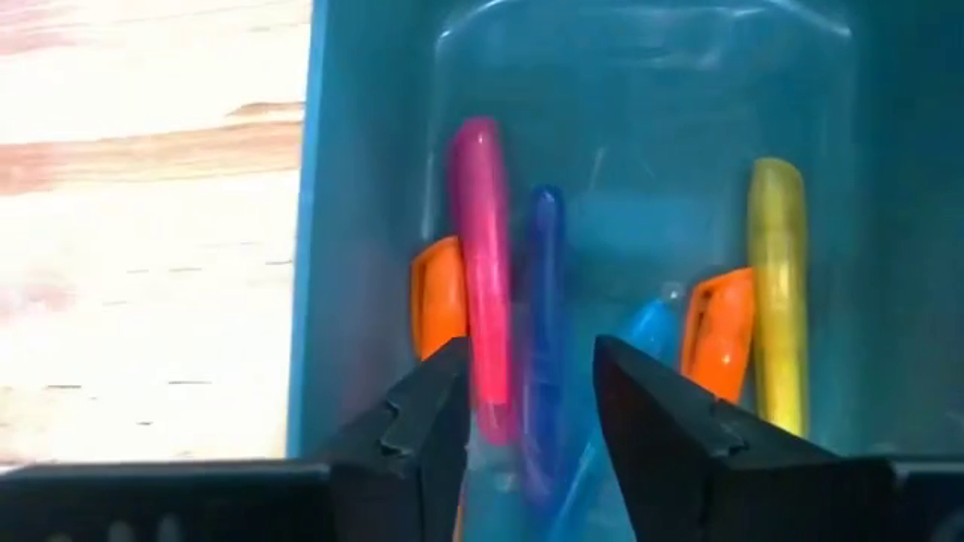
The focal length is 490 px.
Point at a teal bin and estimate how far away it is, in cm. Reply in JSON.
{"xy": [640, 92], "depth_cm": 13.6}
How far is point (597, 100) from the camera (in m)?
0.138
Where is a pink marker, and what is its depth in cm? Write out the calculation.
Pixel: (476, 173)
Opposite edges: (472, 120), (499, 444)
Span in the image = √((499 - 472)² + (444 - 120)²) = 325 px
Real span ≈ 8.9 cm
Depth = focal length × real span / span in the image = 490 × 8.9 / 325 = 13.4 cm
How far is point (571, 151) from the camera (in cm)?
13.9
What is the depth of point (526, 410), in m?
0.133
